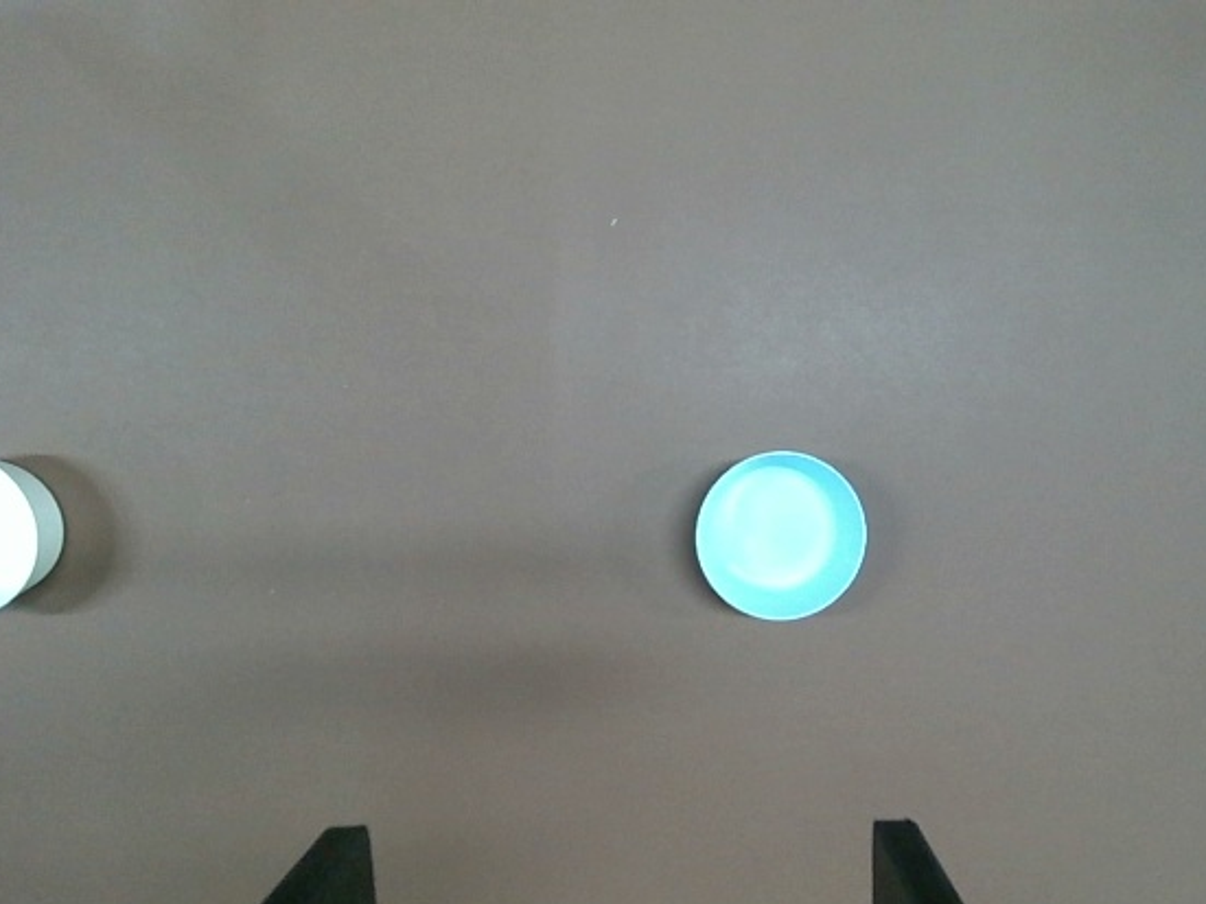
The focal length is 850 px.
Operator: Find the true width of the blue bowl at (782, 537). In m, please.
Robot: About 0.125 m, judging by the image.
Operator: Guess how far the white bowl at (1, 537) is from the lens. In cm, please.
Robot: I'd say 59.5 cm.
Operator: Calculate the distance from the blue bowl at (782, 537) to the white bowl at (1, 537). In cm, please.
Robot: Roughly 56.0 cm in a straight line.
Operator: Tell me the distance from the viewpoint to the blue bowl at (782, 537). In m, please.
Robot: I'd say 0.635 m.
